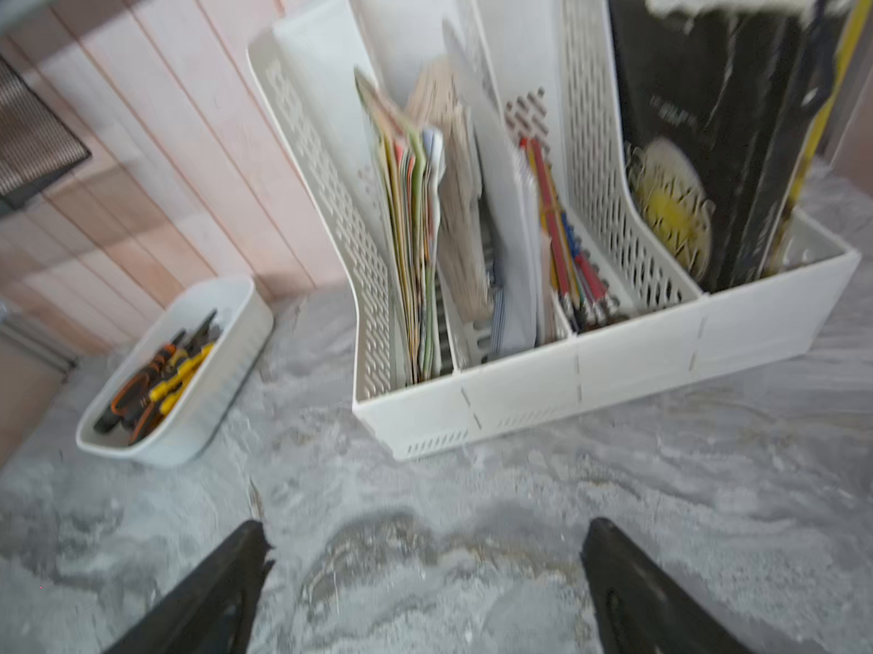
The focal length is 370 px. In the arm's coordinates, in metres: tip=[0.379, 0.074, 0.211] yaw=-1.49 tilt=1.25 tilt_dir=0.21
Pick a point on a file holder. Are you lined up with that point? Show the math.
File holder: at (522, 400)
Spot straight below the gripper: (550, 643)
Error right in the image ~ 0.015 m (measured parallel to the ground, though from here the point appears left of the landing spot)
Error up in the image ~ 0.130 m
Image right, in the arm's axes = (cos(yaw), sin(yaw)) = (cos(-1.49), sin(-1.49)) = (0.081, -0.997)
Image up, in the arm's axes = (-sin(yaw), cos(yaw)) = (0.997, 0.081)
Move = error right * image right + error up * image up = 0.015 * (0.081, -0.997) + 0.130 * (0.997, 0.081) = (0.131, -0.004) m
Target = tip + move = (0.379, 0.074) + (0.131, -0.004) = (0.510, 0.070) m
Length of the move = sqrt(0.131**2 + (-0.004)**2) = 0.131 m
Lined up (within 0.02 m)? 0.131 >= 0.02, so no
